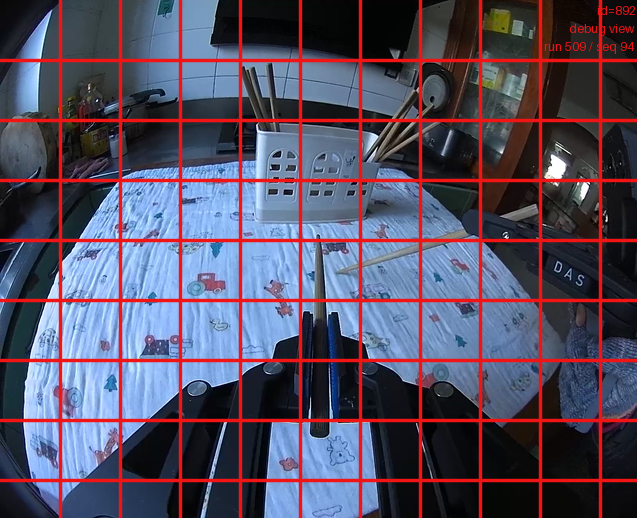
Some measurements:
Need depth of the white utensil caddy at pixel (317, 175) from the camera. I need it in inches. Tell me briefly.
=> Its depth is about 13.4 inches.
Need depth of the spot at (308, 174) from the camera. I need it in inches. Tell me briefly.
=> Close to 13.2 inches.
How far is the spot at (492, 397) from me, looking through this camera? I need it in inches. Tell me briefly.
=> Close to 7.7 inches.
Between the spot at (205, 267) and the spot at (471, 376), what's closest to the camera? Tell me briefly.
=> It's the spot at (471, 376).
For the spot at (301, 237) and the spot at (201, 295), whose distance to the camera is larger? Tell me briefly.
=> Probably the spot at (301, 237).
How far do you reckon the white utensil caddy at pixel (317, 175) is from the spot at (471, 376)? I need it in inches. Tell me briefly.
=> Roughly 13.2 inches.
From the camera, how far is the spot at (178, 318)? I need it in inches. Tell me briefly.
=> The depth is 8.6 inches.
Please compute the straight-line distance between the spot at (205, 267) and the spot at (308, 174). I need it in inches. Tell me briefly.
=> Approximately 7.4 inches.
